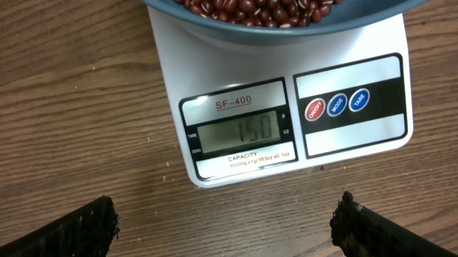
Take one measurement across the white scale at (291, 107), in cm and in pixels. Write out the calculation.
Actual size: about 15.1 cm
Opposite edges: (169, 99), (407, 51)
Size in pixels = sqrt((407 - 169)^2 + (99 - 51)^2) = 243 px
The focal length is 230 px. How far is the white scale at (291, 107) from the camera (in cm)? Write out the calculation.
Depth = focal length * actual size / size in pixels = 230 * 15.1 / 243 = 14.3 cm
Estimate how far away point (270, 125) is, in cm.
15.0
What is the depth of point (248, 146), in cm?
15.3
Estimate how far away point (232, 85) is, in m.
0.146
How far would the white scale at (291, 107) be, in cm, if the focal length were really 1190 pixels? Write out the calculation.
Depth = focal length * actual size / size in pixels = 1190 * 15.1 / 243 = 73.9 cm
